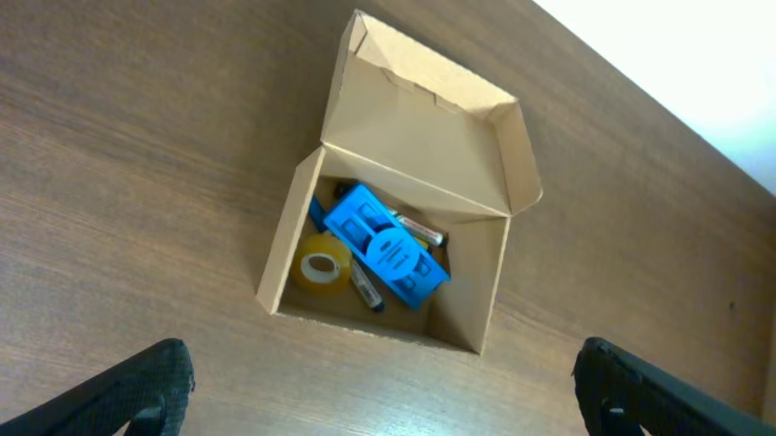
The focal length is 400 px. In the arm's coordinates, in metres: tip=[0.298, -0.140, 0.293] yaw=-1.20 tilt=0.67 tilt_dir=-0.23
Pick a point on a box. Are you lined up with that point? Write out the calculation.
Box: at (424, 137)
Going straight down, the gripper lands at: (255, 277)
Gap right in the image ≈ 0.140 m
Gap up in the image ≈ 0.133 m
Image right, in the arm's axes = (cos(yaw), sin(yaw)) = (cos(-1.20), sin(-1.20)) = (0.362, -0.932)
Image up, in the arm's axes = (-sin(yaw), cos(yaw)) = (0.932, 0.362)
Move = gap right · image right + gap up · image up = 0.140 · (0.362, -0.932) + 0.133 · (0.932, 0.362) = (0.175, -0.082) m
New position = tip + move = (0.298, -0.140) + (0.175, -0.082) = (0.473, -0.222) m
Length of the move = √(0.175² + (-0.082)²) = 0.193 m
Lined up (within 0.02 m)? 0.193 ≥ 0.02, so no
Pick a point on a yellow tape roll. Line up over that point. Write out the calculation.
Yellow tape roll: at (321, 258)
Going straight down, the gripper lands at: (255, 277)
Gap right in the image ≈ 0.058 m
Gap up in the image ≈ 0.018 m
Image right, in the arm's axes = (cos(yaw), sin(yaw)) = (cos(-1.20), sin(-1.20)) = (0.362, -0.932)
Image up, in the arm's axes = (-sin(yaw), cos(yaw)) = (0.932, 0.362)
Move = gap right · image right + gap up · image up = 0.058 · (0.362, -0.932) + 0.018 · (0.932, 0.362) = (0.038, -0.048) m
New position = tip + move = (0.298, -0.140) + (0.038, -0.048) = (0.336, -0.188) m
Length of the move = √(0.038² + (-0.048)²) = 0.061 m
Already lined up (within 0.02 m)? 0.061 ≥ 0.02, so no
